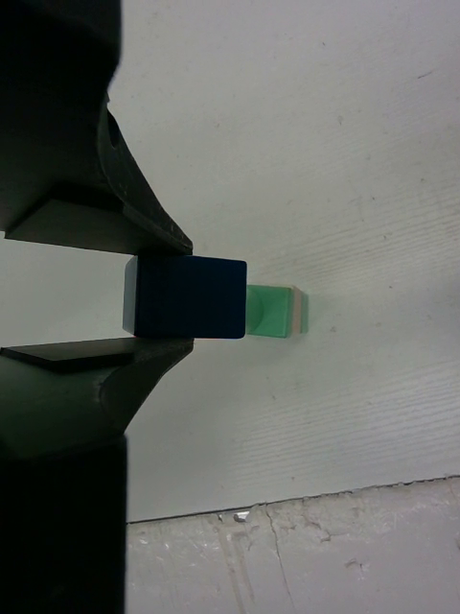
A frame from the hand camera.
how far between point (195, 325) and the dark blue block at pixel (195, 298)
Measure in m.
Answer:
Approximately 0.010 m.
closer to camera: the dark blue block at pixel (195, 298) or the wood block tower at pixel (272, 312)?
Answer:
The dark blue block.
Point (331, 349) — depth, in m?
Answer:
Approximately 0.274 m.
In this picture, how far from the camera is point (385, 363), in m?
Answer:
Approximately 0.262 m.
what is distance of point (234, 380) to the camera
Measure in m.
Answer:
Approximately 0.297 m.
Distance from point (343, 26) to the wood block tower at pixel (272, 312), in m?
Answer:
Approximately 0.236 m.
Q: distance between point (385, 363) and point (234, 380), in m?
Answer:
Approximately 0.113 m.
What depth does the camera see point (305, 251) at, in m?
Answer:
Approximately 0.284 m.
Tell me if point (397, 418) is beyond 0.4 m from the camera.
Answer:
No.
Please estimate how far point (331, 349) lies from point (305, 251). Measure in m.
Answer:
Approximately 0.076 m.
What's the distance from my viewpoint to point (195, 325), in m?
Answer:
Approximately 0.140 m.
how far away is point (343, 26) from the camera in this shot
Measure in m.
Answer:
Approximately 0.281 m.
